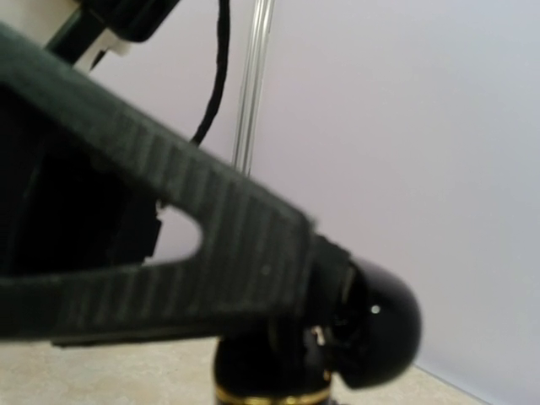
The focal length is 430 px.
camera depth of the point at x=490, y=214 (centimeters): 56
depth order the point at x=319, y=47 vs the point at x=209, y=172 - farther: point at x=319, y=47
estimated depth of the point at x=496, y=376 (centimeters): 55
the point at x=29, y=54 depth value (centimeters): 7
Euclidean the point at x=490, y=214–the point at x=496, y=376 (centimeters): 24
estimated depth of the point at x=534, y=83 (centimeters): 51
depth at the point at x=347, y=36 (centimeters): 74
